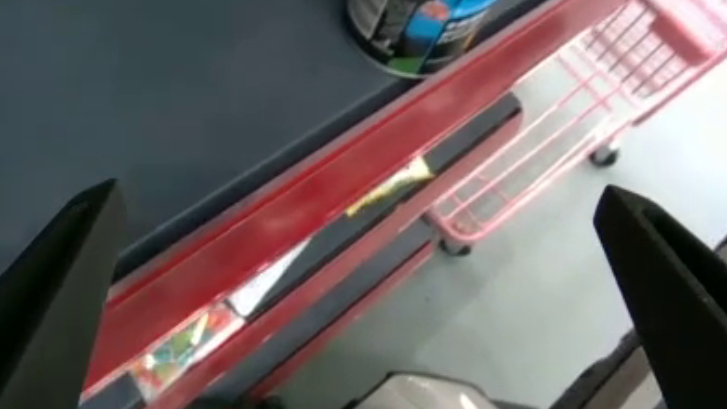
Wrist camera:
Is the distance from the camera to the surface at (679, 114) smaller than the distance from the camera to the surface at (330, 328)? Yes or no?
no
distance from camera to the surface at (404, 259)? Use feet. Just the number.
4.0
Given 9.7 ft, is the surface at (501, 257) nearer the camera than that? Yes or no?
yes
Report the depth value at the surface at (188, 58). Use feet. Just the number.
0.9
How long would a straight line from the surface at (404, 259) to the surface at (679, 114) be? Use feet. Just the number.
3.3
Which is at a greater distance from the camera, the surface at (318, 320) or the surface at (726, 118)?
surface at (726, 118)
